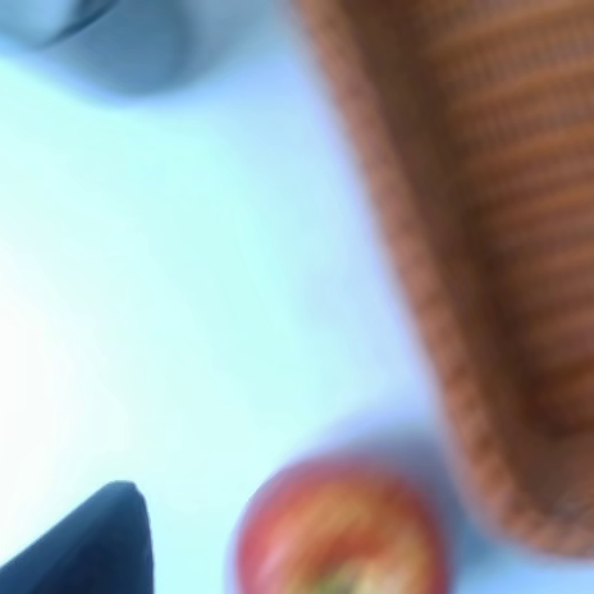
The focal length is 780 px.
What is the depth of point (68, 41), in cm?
24.1
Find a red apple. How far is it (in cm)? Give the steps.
Pixel: (341, 538)
Edges: (240, 536), (441, 536)
Span in the image = 441 - 240 = 201 px
Physical span ≈ 6.9 cm
Distance = focal length * physical span / span in the image = 780 * 6.9 / 201 = 26.8 cm
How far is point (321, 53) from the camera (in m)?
0.254
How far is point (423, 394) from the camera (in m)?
0.329
